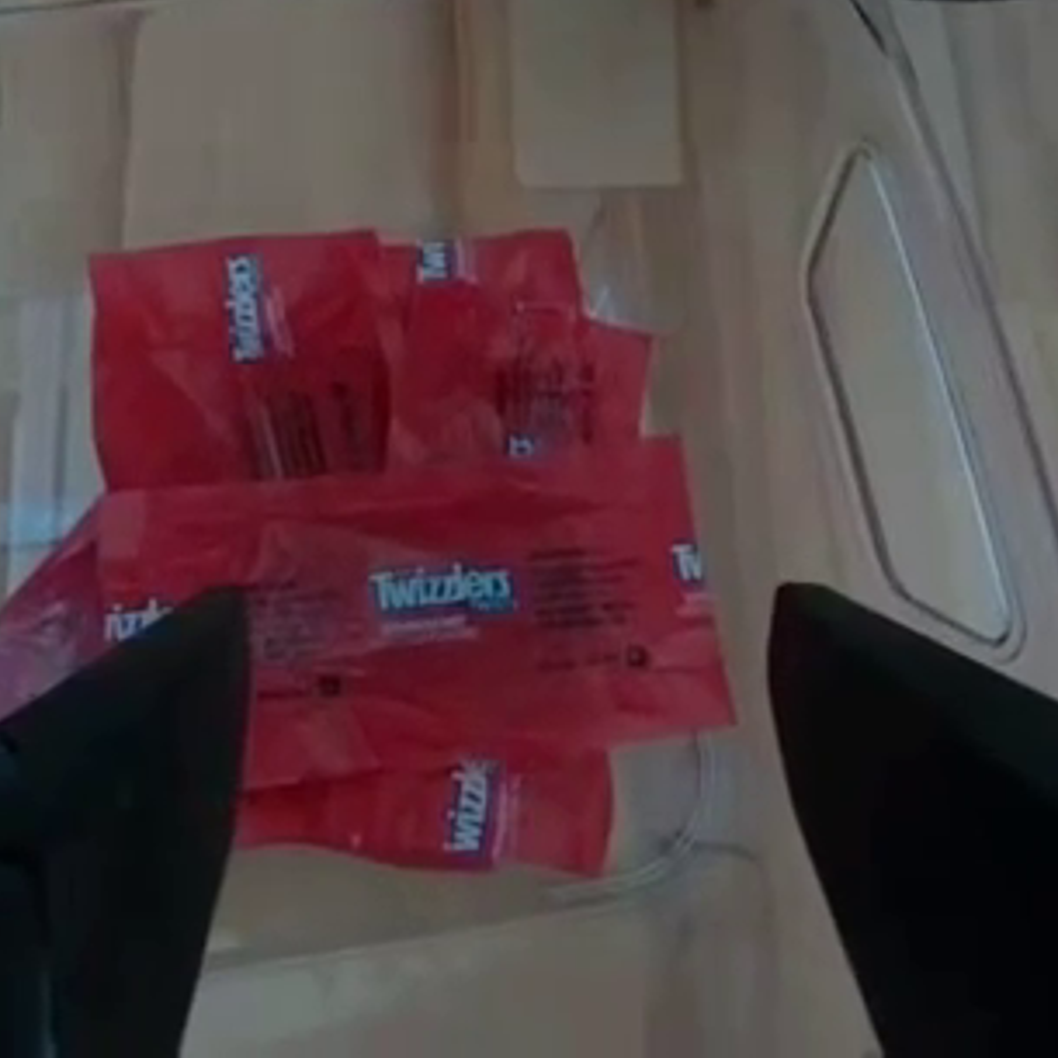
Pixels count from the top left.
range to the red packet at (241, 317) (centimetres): 23.3
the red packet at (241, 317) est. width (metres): 0.059
